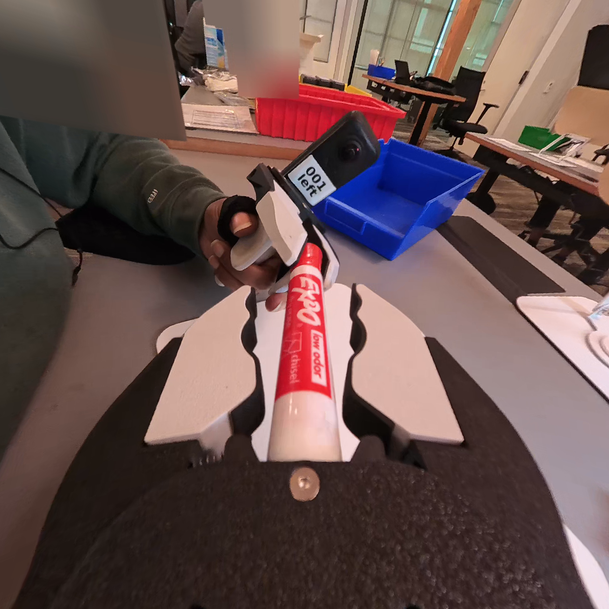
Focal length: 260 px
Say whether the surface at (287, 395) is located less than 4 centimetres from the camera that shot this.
no
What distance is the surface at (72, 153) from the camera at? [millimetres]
Approximately 277 millimetres.
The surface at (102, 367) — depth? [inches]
Roughly 8.6 inches from the viewpoint.
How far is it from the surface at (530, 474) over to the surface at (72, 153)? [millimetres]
approx 423 millimetres
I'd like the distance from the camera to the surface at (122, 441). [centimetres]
Estimated at 6.0 centimetres.
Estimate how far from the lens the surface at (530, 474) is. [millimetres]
Maybe 54 millimetres.
